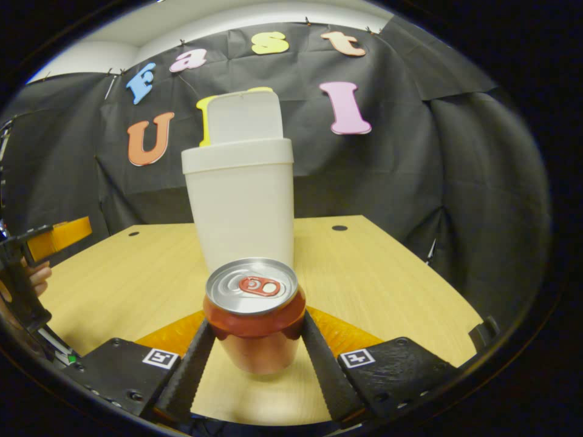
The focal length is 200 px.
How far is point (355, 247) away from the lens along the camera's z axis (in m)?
0.498

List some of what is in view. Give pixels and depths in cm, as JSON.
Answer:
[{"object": "pop can", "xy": [255, 315], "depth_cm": 9.1}]

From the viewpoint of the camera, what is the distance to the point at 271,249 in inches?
14.06

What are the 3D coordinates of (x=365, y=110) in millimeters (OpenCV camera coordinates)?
(326, -496, 631)

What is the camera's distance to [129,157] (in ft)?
2.298

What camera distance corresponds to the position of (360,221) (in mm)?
716

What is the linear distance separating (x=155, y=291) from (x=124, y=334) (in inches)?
5.83

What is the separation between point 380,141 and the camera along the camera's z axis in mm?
682

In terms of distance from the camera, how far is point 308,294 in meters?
0.321

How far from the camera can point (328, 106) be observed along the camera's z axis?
65.1 cm

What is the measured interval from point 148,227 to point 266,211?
31.10 inches

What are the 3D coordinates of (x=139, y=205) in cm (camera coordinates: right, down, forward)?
(-77.7, -8.8, 77.5)

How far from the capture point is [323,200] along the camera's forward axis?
770 millimetres

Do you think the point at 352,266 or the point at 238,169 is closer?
the point at 238,169

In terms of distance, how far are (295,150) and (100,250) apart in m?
0.930

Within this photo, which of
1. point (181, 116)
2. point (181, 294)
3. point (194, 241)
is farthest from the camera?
point (181, 116)

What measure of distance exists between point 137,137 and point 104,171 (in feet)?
1.023

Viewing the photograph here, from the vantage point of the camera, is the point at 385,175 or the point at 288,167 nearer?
the point at 288,167
